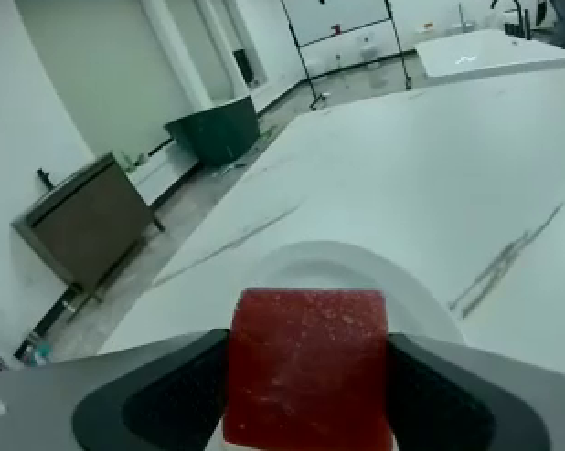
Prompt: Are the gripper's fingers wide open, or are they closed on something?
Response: They look closed on something, with a fingertip against each side of it.

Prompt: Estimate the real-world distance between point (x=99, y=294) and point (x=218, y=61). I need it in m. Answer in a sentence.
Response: Going straight from point (x=99, y=294) to point (x=218, y=61) covers 3.7 m.

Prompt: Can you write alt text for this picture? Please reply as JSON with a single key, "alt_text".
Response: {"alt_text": "Tilted view from a gripper with a red block between its dark fingertips, above a white plate on a marble-patterned countertop in a bright room."}

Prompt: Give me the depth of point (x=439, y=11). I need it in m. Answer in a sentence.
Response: Relative to the camera, point (x=439, y=11) sits at a depth of 3.6 m.

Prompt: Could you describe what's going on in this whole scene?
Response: A gripper with dark fingertips has a red block-like object between them, just above a round white plate on a white countertop with grey marble-like veining. Beyond the counter is a bright room with white walls, where a brown cabinet, a dark green tub-shaped object and a whiteboard on a stand can be seen. The whole view is tilted.

